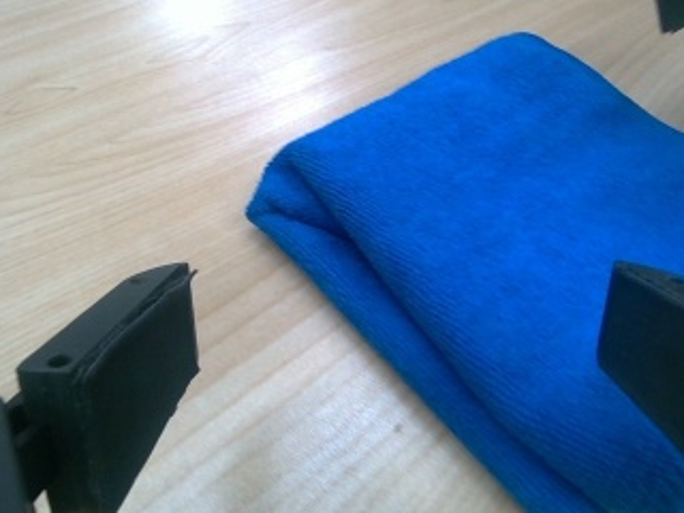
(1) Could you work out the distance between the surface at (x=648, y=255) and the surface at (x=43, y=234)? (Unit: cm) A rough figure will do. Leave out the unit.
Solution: 21
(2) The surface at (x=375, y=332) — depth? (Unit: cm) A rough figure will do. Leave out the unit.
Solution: 14
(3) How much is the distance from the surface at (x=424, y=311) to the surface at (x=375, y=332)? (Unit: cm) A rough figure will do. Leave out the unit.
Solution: 2
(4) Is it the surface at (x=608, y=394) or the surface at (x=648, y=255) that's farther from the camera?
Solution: surface at (x=648, y=255)
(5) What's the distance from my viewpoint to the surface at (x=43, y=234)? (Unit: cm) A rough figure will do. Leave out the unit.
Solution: 17
